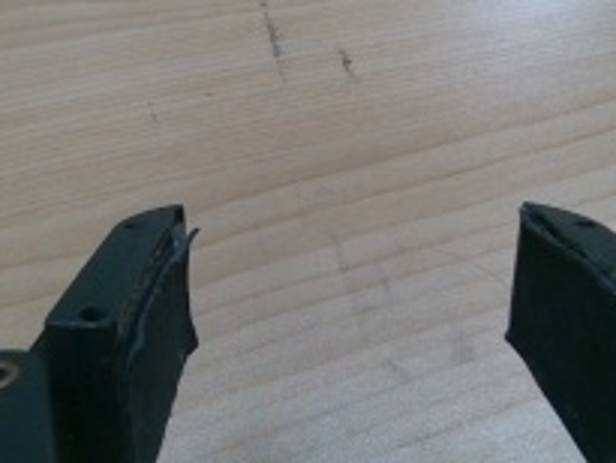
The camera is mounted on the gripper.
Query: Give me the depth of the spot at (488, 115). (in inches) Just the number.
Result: 7.6
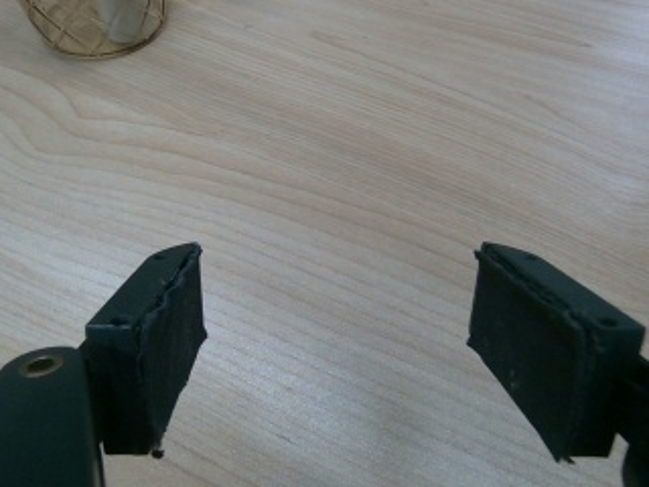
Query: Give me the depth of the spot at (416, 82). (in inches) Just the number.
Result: 8.9
